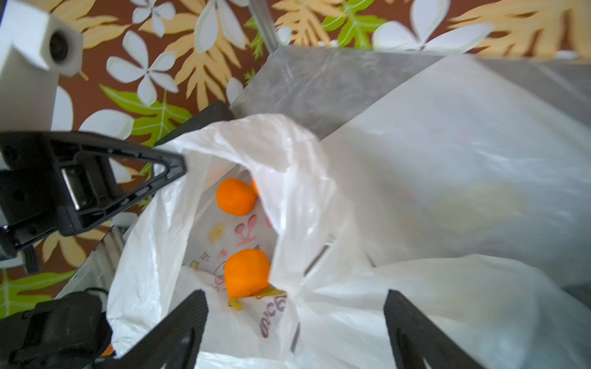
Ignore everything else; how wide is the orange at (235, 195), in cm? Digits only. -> 7.2
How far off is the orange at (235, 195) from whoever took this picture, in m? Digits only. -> 0.375
